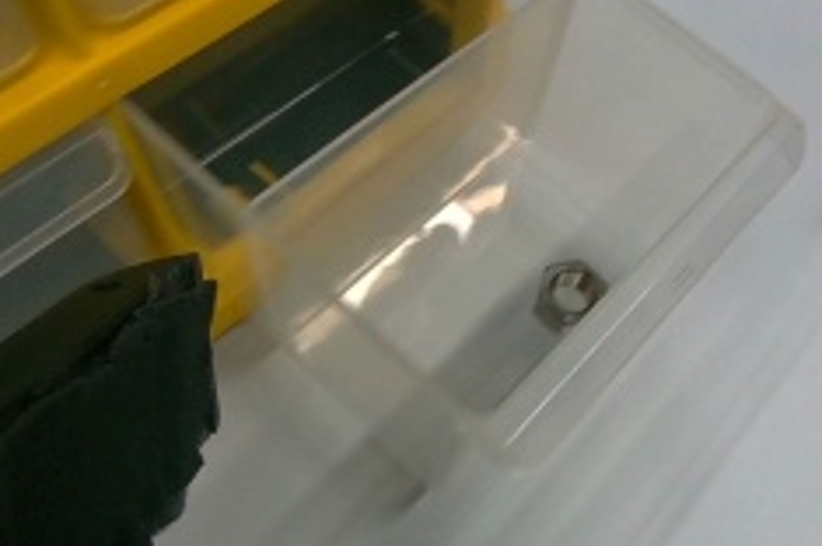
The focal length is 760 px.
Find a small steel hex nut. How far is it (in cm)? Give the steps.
Position in the image: (568, 292)
Endpoints: (538, 318), (590, 266)
Apparent size = sqrt((590 - 538)**2 + (318 - 266)**2) = 74 px
Actual size ~ 2.5 cm
Depth = focal length * actual size / apparent size = 760 * 2.5 / 74 = 25.7 cm
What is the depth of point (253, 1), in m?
0.17
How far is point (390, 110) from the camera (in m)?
0.18
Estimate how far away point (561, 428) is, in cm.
14.9
